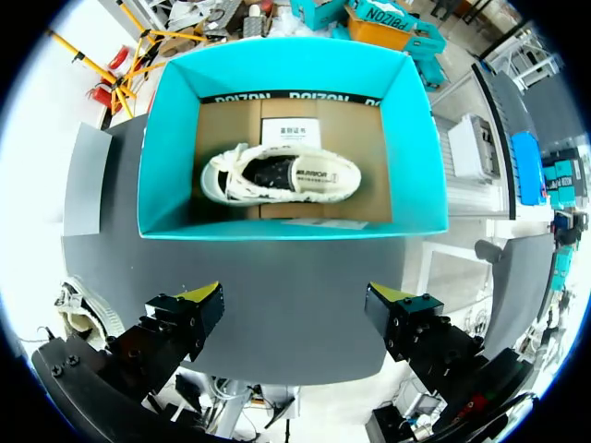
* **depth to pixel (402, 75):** 0.228 m
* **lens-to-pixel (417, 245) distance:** 1.030 m
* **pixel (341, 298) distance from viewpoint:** 0.352 m
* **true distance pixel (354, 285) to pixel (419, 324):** 0.304 m
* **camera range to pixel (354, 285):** 0.352 m
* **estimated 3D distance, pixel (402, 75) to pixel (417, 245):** 1.067 m
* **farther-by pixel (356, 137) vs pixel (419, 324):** 0.278 m
